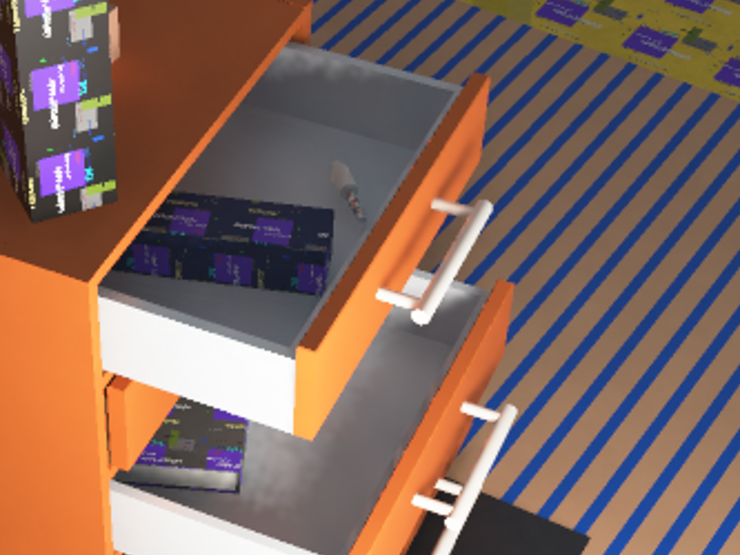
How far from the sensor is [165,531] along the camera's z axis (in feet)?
3.77

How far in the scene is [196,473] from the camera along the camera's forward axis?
1.22 meters

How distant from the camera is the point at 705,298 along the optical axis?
1.55m

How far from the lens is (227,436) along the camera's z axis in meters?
1.23

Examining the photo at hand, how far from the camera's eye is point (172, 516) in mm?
1137

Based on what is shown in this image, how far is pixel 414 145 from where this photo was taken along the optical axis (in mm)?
1243

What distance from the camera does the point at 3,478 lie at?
3.786 ft

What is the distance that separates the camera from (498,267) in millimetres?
1565

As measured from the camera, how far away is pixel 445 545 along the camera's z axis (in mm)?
1260
